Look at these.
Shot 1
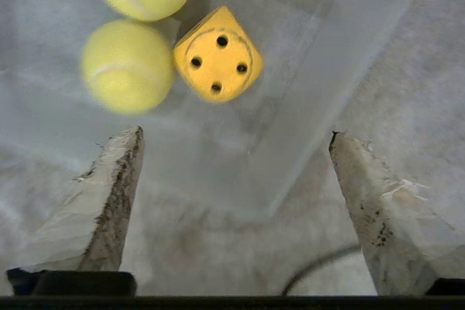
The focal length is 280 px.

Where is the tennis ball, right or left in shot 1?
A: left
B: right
A
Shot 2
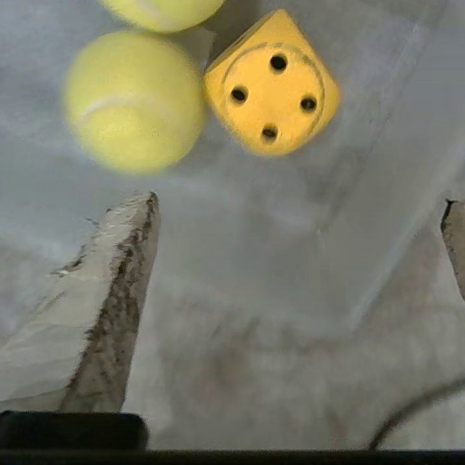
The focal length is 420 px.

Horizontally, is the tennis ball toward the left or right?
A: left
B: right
A
